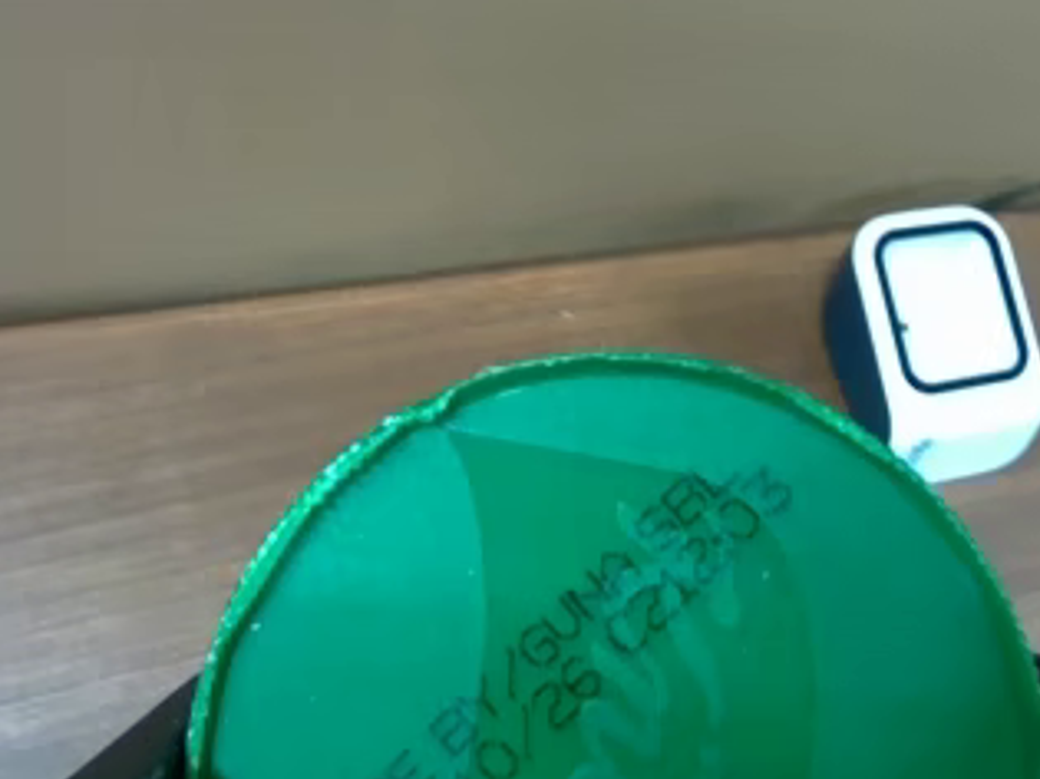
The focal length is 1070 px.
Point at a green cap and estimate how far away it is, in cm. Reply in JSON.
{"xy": [622, 681], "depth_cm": 8.2}
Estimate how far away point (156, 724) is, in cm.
8.0
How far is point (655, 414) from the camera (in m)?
0.08
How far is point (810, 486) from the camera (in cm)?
8.4
